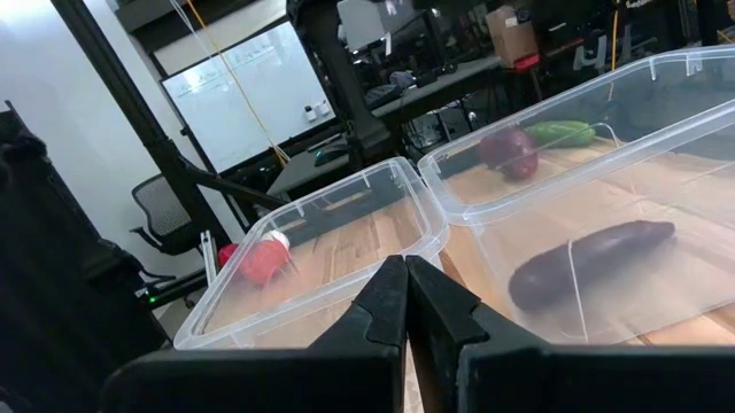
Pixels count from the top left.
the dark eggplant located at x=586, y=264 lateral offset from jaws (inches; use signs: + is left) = -4.7
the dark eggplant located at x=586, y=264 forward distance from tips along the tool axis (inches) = 4.3
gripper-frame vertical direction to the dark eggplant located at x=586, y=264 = down
